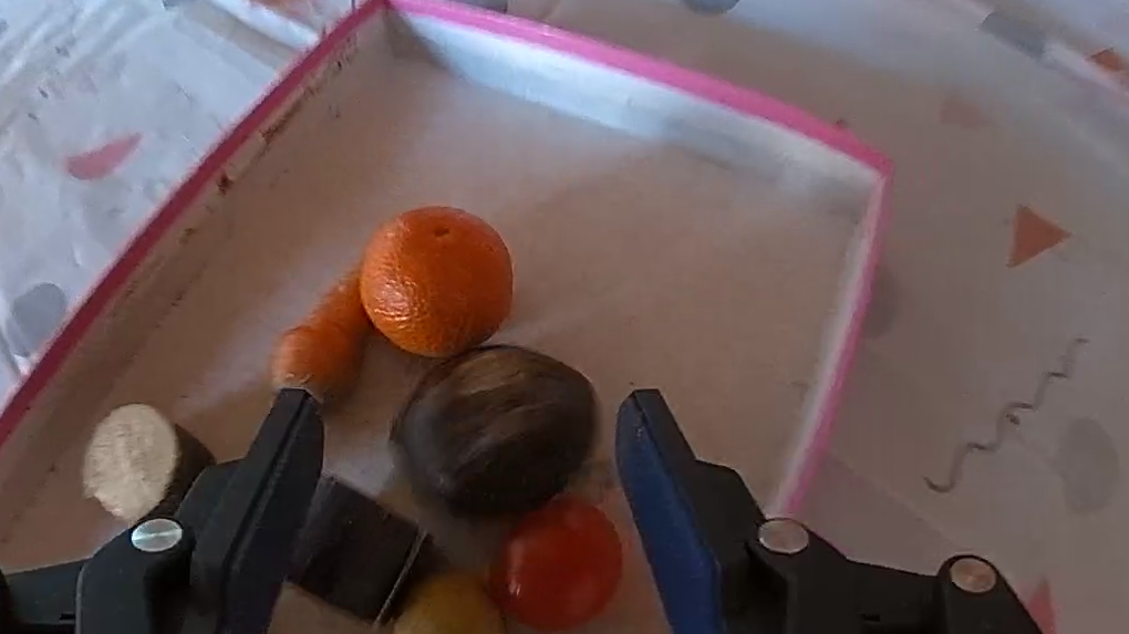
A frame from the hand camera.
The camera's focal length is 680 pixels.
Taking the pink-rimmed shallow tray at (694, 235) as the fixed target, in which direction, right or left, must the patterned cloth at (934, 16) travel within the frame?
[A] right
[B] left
[B]

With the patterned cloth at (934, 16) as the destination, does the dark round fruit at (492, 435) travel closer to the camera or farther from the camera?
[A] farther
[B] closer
[A]

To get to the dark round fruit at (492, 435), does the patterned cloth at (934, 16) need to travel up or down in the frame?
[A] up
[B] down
[B]

